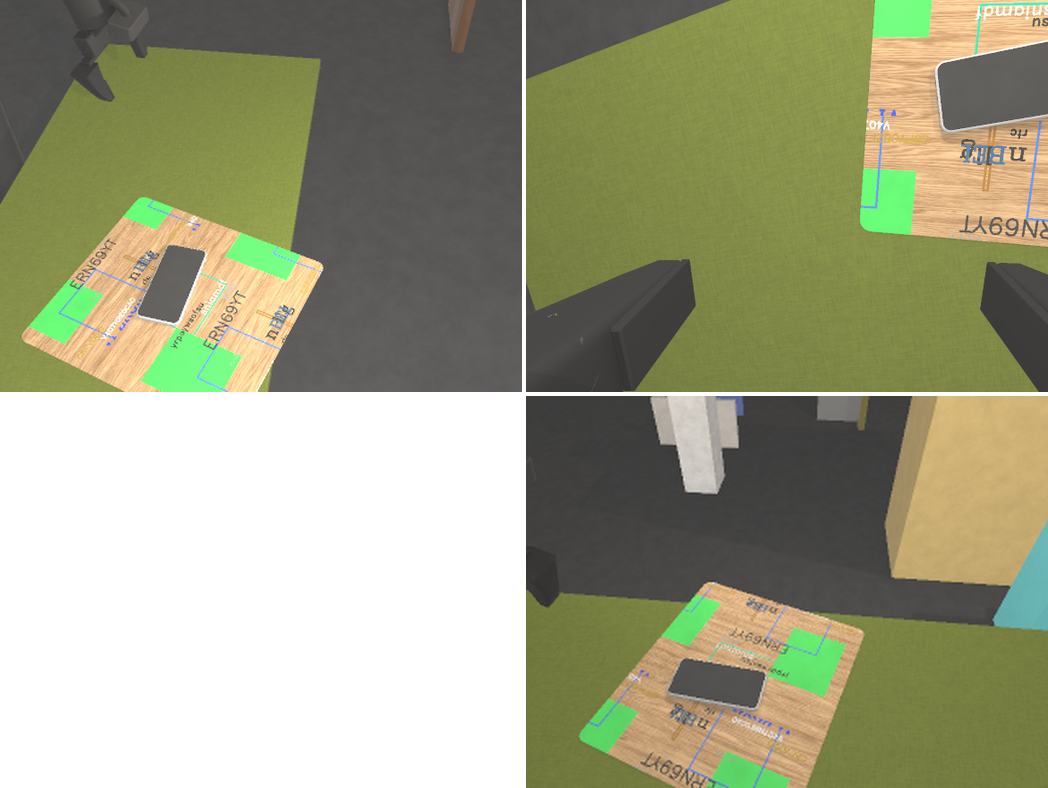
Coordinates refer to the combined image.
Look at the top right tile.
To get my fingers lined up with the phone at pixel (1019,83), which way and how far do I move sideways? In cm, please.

Right by 17.4cm.

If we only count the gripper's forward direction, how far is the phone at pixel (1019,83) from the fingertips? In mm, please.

263mm.

